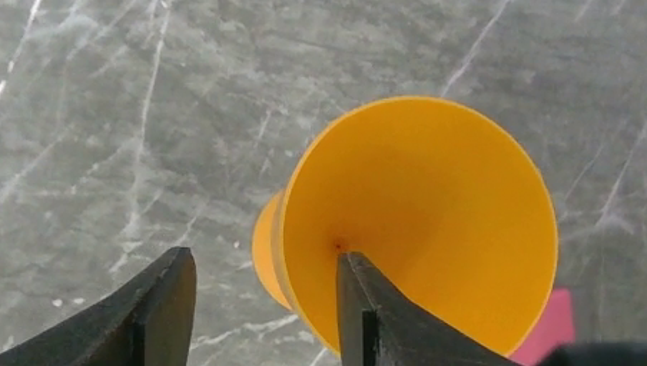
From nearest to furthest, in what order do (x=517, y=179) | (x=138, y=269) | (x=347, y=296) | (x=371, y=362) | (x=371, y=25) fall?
(x=371, y=362) < (x=347, y=296) < (x=517, y=179) < (x=138, y=269) < (x=371, y=25)

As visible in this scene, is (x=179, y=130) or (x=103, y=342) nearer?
(x=103, y=342)

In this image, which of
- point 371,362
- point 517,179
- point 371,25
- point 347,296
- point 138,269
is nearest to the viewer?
point 371,362

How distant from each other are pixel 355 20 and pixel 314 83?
0.147ft

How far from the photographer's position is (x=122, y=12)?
0.336 m

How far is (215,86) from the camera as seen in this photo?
340 mm

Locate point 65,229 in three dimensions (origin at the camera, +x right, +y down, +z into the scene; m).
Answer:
(-0.136, 0.024, 0.319)

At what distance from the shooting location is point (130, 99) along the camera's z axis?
0.332 m

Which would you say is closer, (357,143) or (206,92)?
(357,143)

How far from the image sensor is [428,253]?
0.213 metres

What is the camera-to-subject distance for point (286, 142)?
0.344 meters

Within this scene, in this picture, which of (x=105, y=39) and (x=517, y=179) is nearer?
(x=517, y=179)

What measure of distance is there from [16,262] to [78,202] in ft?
0.144

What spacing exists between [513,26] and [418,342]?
1.069 feet

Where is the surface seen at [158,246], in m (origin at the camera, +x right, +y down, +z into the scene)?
(-0.088, 0.034, 0.326)

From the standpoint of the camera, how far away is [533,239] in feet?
0.621

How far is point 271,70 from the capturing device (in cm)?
34.7

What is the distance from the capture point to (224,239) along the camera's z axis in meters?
0.332

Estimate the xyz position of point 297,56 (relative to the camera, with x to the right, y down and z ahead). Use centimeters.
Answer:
(-1.5, -7.1, 35.0)

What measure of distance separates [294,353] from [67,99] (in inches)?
7.20

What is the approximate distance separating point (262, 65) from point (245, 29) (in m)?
0.022

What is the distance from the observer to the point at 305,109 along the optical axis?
348 millimetres
